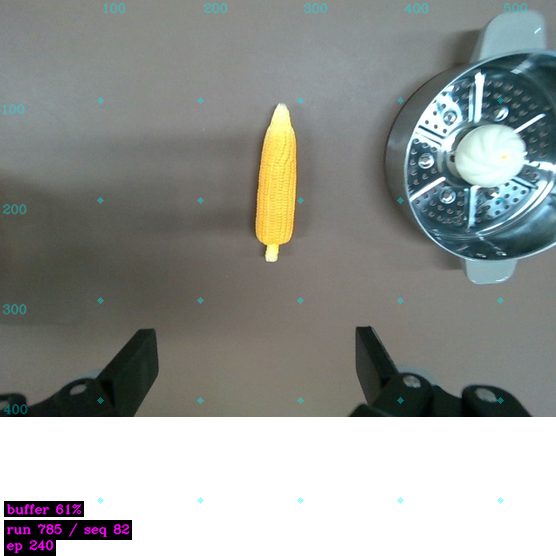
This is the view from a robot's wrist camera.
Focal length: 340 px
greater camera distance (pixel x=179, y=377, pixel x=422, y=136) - Pixel x=179, y=377
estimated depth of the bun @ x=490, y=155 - 40.2 cm
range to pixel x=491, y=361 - 53.8 cm
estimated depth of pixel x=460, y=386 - 55.4 cm
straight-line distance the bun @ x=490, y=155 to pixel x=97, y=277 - 56.4 cm
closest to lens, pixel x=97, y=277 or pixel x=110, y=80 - Pixel x=110, y=80
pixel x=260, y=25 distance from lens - 40.4 cm
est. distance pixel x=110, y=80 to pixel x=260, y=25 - 20.0 cm
